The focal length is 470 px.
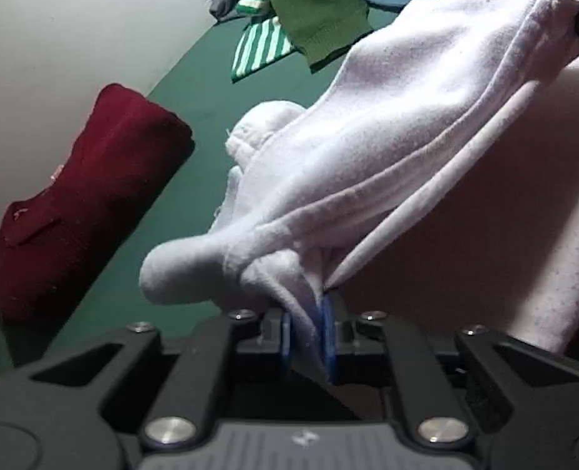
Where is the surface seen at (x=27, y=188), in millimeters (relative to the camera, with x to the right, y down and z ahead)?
(-356, -54, 561)

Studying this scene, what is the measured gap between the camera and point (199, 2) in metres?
0.618

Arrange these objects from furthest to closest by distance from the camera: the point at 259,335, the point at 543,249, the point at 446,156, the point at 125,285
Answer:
the point at 125,285 → the point at 543,249 → the point at 446,156 → the point at 259,335

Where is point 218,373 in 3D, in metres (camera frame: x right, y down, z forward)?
(-0.013, 0.025, 0.081)

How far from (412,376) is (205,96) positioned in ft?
1.575

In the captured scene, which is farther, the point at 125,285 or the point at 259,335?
the point at 125,285

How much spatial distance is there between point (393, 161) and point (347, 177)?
0.054ft

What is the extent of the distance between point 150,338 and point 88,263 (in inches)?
14.05

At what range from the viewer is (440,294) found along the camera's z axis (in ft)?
0.716

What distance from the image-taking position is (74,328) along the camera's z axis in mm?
396

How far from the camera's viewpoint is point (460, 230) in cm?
22.8

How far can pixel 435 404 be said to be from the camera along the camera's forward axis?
69mm

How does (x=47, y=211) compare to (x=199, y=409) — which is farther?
(x=47, y=211)

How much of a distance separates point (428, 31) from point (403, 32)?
1.2cm

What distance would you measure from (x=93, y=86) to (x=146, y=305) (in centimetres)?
36.7

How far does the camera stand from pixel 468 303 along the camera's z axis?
20.9 cm

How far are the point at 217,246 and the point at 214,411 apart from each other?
0.297ft

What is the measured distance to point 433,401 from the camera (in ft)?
0.229

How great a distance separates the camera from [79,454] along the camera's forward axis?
56mm

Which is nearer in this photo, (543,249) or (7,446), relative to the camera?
(7,446)

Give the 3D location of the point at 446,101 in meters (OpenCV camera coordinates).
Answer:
(0.055, -0.046, 0.153)

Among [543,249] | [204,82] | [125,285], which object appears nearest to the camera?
[543,249]

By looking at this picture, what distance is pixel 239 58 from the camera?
50.4cm
